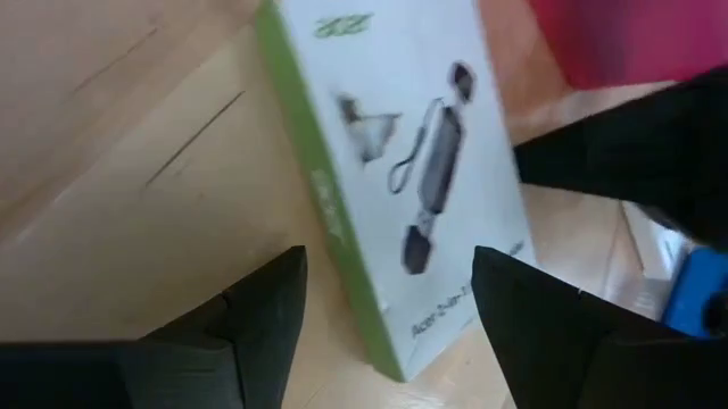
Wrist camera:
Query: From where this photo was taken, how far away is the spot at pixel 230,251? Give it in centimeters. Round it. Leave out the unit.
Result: 10
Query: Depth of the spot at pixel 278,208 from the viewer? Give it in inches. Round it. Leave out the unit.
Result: 4
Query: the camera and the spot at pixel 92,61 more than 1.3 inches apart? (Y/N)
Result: Y.
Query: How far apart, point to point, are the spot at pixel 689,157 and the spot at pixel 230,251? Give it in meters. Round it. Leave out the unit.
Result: 0.15
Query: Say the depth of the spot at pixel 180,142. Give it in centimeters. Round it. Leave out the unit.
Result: 9
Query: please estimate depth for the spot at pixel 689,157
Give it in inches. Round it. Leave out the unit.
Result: 5
